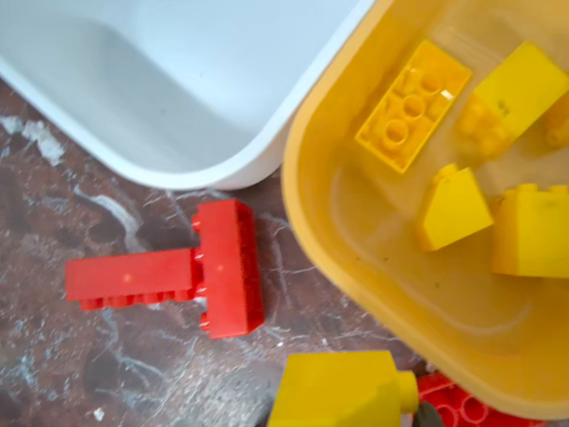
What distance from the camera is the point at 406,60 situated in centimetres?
18.9

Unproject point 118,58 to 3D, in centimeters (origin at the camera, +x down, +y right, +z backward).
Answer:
(-8.9, -9.8, -23.4)

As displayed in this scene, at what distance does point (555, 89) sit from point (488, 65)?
0.05 metres

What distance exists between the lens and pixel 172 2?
23.3cm

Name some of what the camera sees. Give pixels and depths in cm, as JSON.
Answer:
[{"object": "red brick", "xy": [467, 410], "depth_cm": 15.5}, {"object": "yellow tub", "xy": [441, 307], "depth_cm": 17.6}, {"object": "marble-patterned table", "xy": [9, 390], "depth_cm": 22.6}]

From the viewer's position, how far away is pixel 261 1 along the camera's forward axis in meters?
0.22

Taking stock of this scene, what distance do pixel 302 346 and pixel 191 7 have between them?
206 mm

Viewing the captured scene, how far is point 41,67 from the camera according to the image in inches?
7.46

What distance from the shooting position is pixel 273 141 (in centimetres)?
14.6

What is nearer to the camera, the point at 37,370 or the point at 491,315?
the point at 491,315

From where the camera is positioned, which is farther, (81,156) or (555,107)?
(81,156)

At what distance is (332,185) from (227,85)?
0.288 feet

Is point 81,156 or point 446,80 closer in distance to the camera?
point 446,80

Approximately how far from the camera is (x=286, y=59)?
213 millimetres

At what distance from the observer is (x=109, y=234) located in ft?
0.74

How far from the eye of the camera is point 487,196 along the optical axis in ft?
0.59

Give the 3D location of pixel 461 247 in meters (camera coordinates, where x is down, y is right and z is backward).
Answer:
(0.019, 0.102, -0.179)
